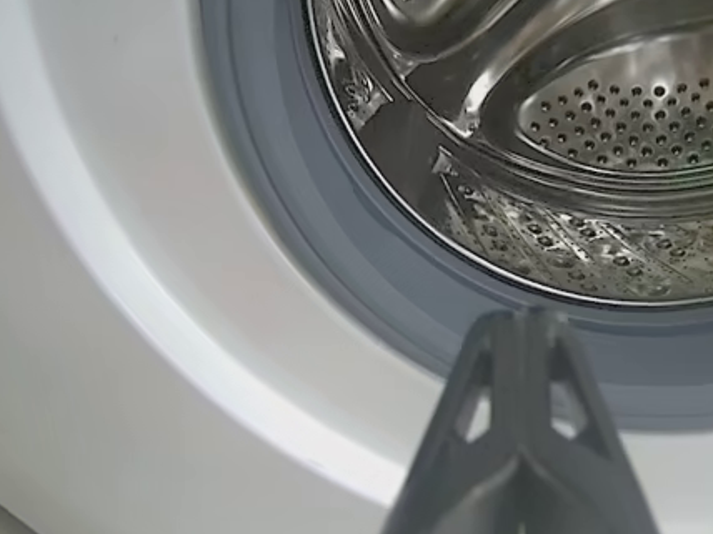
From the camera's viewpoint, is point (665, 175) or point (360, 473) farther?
point (665, 175)

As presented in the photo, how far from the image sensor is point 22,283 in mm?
423

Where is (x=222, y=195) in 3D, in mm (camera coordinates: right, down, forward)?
(-57, -31, 384)

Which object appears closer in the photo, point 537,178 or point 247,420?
point 247,420

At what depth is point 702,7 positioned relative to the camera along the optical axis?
2.055 feet

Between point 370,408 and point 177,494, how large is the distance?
0.425ft

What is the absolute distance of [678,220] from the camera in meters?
0.695

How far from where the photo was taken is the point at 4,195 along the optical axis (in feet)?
1.294

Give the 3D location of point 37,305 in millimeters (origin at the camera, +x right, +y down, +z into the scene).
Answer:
(-148, 19, 430)

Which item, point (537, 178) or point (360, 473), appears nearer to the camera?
point (360, 473)

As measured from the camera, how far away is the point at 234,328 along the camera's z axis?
42.3cm

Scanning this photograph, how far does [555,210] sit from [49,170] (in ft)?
1.483

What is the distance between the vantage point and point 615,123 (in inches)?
28.08

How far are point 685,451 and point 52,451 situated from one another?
0.344 metres

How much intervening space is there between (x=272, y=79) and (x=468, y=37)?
39.3cm

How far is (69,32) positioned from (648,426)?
0.304 meters

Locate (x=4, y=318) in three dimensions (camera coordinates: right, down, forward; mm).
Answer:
(-167, 26, 442)

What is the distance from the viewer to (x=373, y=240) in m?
0.397

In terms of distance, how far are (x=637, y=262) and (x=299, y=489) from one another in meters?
0.372

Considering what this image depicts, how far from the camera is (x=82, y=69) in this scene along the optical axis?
0.368 meters

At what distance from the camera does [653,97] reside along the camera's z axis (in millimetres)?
688
